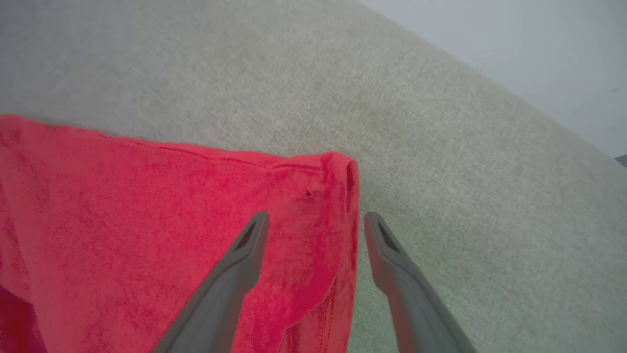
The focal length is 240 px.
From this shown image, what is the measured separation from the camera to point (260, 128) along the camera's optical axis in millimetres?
189

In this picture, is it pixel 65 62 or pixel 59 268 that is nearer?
pixel 59 268

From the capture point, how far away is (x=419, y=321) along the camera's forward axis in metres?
0.062

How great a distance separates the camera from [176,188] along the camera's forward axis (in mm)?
164

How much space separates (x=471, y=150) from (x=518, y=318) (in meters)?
0.127

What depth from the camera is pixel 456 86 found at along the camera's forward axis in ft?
0.687

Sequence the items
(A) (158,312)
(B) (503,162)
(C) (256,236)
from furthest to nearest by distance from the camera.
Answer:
(B) (503,162), (A) (158,312), (C) (256,236)

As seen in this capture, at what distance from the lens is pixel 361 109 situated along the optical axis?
0.652 ft

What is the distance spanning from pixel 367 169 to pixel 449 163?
0.222 ft

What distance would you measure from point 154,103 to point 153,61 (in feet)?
0.135

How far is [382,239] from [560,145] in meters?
0.222

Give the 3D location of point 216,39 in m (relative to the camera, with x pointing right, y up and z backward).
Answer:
(-0.083, 0.120, -0.210)

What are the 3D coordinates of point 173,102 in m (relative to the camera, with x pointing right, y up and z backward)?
(-0.110, 0.059, -0.192)

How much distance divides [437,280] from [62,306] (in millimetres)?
240

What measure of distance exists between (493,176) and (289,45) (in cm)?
20.2

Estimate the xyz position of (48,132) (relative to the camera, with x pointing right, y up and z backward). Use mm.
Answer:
(-190, 32, -167)

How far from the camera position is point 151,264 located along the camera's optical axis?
14.9 centimetres

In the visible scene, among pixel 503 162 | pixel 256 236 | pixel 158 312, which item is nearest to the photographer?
pixel 256 236

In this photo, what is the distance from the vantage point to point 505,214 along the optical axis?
18.2 centimetres

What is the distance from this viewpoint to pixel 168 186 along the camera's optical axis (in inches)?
6.45

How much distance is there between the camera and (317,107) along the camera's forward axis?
0.197 metres

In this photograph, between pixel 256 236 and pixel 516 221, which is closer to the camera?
pixel 256 236
